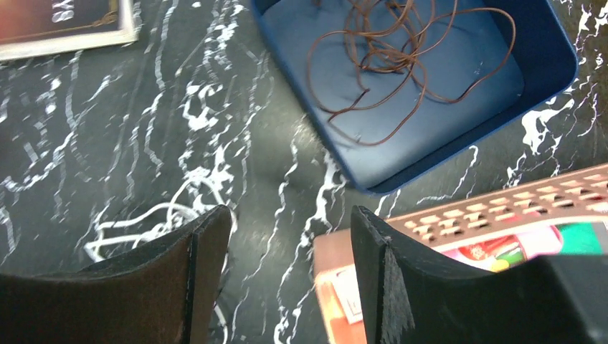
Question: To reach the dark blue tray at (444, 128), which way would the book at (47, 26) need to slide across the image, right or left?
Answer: Right

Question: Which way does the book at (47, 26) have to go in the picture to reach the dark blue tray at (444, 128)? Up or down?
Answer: Down

